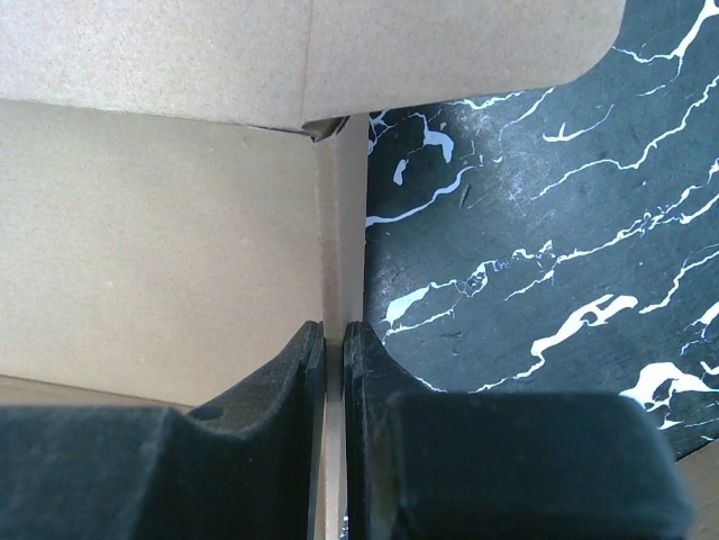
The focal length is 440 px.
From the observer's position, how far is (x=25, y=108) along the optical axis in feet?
0.58

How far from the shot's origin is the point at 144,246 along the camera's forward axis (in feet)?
0.67

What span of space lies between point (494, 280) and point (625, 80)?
95 mm

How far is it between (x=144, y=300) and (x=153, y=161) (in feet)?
0.25

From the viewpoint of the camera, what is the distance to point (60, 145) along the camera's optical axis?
183mm

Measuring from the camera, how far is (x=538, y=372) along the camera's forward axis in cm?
22.3

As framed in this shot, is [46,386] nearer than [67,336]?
No

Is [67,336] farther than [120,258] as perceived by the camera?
Yes

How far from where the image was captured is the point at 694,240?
0.612ft

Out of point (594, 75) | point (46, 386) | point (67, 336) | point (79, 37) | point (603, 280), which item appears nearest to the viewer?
point (79, 37)

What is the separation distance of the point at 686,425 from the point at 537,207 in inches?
5.62

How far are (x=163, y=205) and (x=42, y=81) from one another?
9.2 centimetres

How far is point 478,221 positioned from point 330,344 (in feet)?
0.33

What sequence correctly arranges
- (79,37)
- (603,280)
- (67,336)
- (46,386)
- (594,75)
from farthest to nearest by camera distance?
(46,386)
(67,336)
(603,280)
(594,75)
(79,37)

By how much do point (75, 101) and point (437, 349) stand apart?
0.18 meters

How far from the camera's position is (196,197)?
7.33 inches

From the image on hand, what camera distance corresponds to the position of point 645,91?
0.17m

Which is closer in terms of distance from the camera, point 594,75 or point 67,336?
point 594,75

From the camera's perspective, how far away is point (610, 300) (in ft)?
0.66

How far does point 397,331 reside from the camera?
0.22 meters

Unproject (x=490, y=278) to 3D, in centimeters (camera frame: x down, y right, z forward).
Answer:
(0.2, 6.1, 20.6)

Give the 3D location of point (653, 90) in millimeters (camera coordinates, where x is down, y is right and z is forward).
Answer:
(-70, 112, 167)

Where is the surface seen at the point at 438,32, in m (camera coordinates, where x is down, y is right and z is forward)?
(-0.046, 0.015, 0.083)
